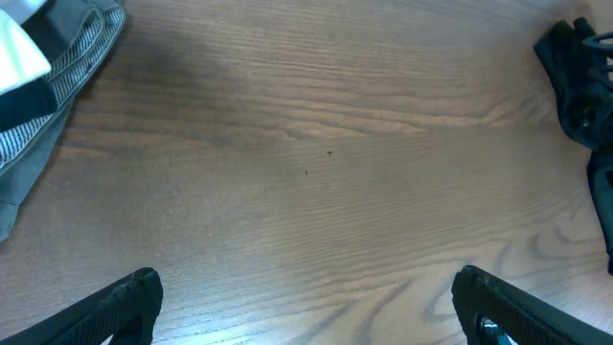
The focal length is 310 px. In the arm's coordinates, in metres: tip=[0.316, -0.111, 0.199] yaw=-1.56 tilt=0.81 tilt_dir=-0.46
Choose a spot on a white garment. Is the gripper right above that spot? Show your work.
White garment: at (24, 63)
Spot straight below the gripper: (205, 261)
Error right in the picture ≈ -0.115 m
Error up in the picture ≈ 0.101 m
Picture right, in the arm's axes = (cos(yaw), sin(yaw)) = (cos(-1.56), sin(-1.56)) = (0.011, -1.000)
Picture up, in the arm's axes = (-sin(yaw), cos(yaw)) = (1.000, 0.011)
Move = error right × picture right + error up × picture up = -0.115 × (0.011, -1.000) + 0.101 × (1.000, 0.011) = (0.100, 0.116) m
Goal = tip + move = (0.316, -0.111) + (0.100, 0.116) = (0.416, 0.005) m
Length of the move = √(0.100² + 0.116²) = 0.153 m
Lined up (within 0.02 m)? 0.153 ≥ 0.02, so no
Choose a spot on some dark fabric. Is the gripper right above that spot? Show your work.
Dark fabric: at (29, 102)
Spot straight below the gripper: (205, 261)
Error right in the picture ≈ -0.119 m
Error up in the picture ≈ 0.091 m
Picture right, in the arm's axes = (cos(yaw), sin(yaw)) = (cos(-1.56), sin(-1.56)) = (0.011, -1.000)
Picture up, in the arm's axes = (-sin(yaw), cos(yaw)) = (1.000, 0.011)
Move = error right × picture right + error up × picture up = -0.119 × (0.011, -1.000) + 0.091 × (1.000, 0.011) = (0.090, 0.120) m
Goal = tip + move = (0.316, -0.111) + (0.090, 0.120) = (0.406, 0.009) m
Length of the move = √(0.090² + 0.120²) = 0.150 m
Lined up (within 0.02 m)? 0.150 ≥ 0.02, so no
